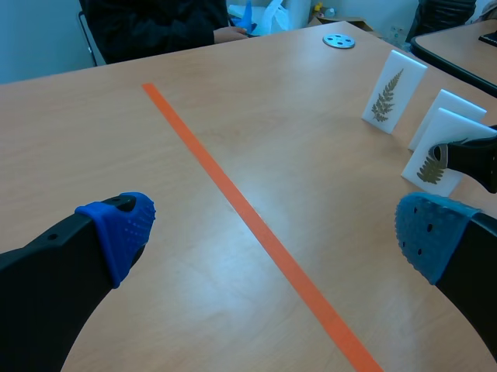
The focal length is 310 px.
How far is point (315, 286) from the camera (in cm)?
30.7
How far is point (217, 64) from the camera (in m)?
0.588
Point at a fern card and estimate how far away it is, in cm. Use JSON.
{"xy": [402, 73], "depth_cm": 43.1}
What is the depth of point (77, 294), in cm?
7.7
